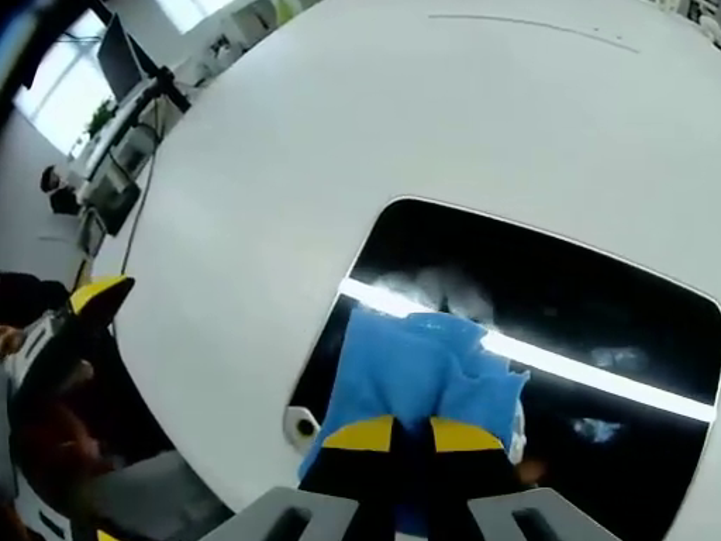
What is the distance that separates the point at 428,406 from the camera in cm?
10.1

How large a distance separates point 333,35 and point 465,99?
0.33 meters

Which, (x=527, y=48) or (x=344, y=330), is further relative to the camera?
(x=527, y=48)

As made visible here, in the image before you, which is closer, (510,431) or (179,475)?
(510,431)

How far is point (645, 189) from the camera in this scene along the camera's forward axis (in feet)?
0.40

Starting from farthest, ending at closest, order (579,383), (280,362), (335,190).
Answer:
(335,190), (280,362), (579,383)

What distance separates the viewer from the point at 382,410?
0.11m

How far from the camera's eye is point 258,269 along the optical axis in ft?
0.67

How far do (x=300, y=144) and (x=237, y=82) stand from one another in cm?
33.8

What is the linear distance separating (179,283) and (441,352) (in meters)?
0.24

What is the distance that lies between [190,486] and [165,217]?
29.3 cm

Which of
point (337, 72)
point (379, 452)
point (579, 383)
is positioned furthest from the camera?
point (337, 72)

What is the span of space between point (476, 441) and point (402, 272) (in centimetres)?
9.6

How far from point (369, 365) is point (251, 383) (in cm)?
9.6

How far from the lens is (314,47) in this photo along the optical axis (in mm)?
371

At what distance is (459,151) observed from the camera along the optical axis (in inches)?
7.23

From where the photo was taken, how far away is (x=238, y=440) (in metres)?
0.16

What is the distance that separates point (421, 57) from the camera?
0.838ft

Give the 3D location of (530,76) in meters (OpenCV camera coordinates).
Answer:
(0.146, -0.181, 0.195)

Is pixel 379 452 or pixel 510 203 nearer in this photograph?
pixel 379 452

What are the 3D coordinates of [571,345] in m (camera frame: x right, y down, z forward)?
(0.098, 0.035, 0.110)

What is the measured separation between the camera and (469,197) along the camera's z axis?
16.7 centimetres

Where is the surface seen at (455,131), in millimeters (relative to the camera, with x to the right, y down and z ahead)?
(67, -103, 193)
